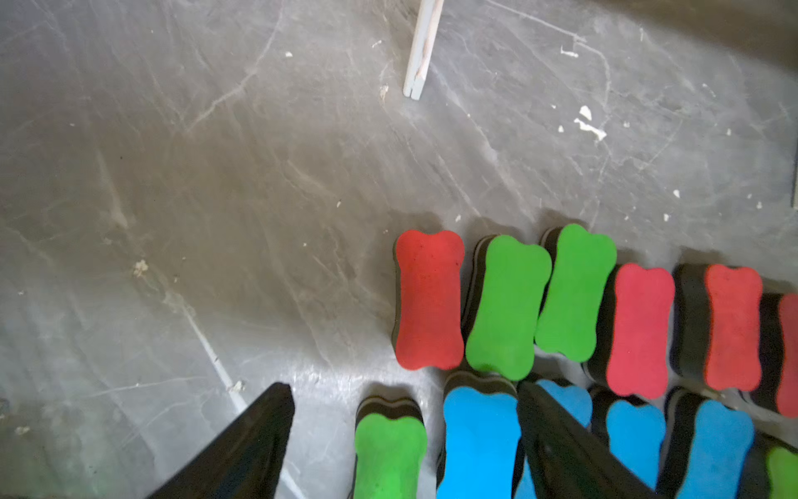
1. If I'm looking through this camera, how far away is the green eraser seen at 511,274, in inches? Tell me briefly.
The estimated depth of the green eraser seen at 511,274 from the camera is 6.2 in.
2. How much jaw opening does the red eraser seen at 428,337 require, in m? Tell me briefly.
To fit around the red eraser seen at 428,337, the fingers should spread 0.034 m.
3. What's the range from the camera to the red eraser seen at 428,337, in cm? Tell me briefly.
The range from the camera to the red eraser seen at 428,337 is 15.3 cm.
